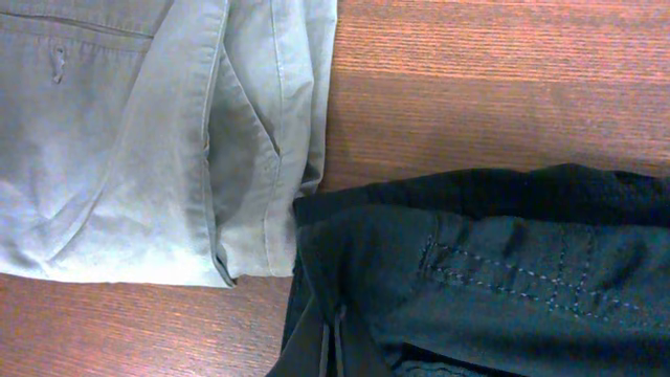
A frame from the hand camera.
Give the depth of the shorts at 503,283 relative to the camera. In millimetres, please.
175 mm
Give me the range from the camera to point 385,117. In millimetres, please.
218 mm
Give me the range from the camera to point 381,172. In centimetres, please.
21.3 cm
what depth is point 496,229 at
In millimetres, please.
175 mm
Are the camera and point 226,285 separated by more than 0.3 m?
no
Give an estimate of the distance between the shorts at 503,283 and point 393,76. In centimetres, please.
13.9 cm
